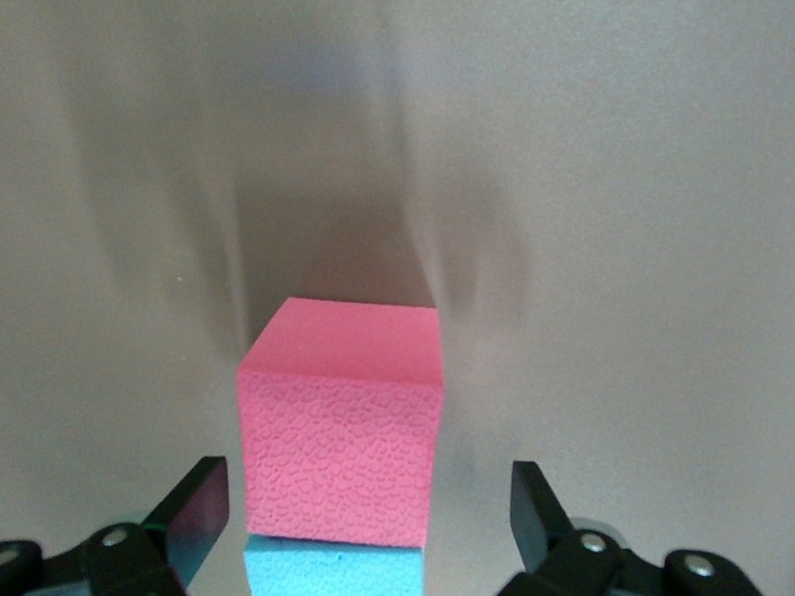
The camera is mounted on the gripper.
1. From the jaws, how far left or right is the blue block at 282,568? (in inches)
Left 1.1 inches
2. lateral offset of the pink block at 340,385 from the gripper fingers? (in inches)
Left 0.2 inches
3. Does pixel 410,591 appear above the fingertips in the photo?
No
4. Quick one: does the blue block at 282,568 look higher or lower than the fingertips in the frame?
Lower
